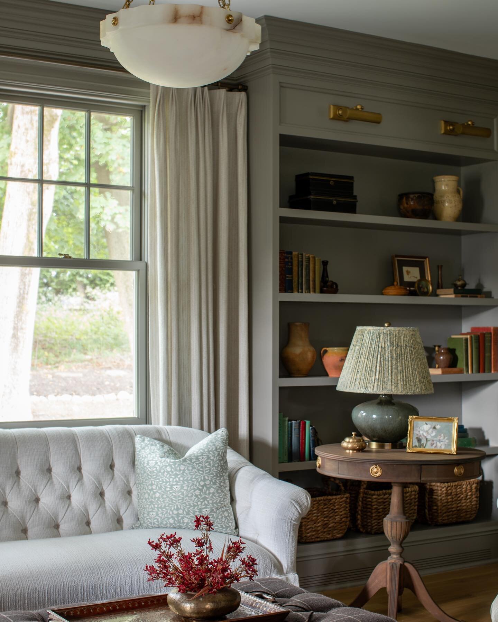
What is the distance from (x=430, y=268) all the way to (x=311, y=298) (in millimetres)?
1043

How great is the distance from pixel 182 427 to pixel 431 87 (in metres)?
2.35

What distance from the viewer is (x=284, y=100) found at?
3.74 metres

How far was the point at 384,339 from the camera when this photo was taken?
3.20 meters

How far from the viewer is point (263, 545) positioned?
2.94 metres

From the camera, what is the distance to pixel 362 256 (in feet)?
14.0

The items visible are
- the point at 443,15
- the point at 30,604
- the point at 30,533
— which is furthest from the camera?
the point at 443,15

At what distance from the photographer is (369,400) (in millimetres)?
3799

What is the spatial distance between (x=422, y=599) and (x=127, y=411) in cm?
169

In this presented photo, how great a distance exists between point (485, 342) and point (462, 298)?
316 millimetres

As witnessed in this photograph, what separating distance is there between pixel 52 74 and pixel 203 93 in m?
0.75

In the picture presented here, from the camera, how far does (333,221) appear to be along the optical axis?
156 inches

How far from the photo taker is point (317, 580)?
3678mm

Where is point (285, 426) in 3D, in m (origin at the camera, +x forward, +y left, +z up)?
(3.78, -0.19, -0.61)

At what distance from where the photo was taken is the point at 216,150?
3.79 meters

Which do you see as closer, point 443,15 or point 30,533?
point 30,533

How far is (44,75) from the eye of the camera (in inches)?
138

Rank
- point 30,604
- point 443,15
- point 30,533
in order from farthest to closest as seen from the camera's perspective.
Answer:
point 443,15 → point 30,533 → point 30,604

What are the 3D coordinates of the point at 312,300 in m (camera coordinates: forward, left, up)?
(3.80, -0.34, 0.06)

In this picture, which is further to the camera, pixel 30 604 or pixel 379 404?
pixel 379 404

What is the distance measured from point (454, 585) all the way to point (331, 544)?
693mm

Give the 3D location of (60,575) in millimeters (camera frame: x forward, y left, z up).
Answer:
(2535, 660, -928)

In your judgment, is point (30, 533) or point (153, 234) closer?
point (30, 533)
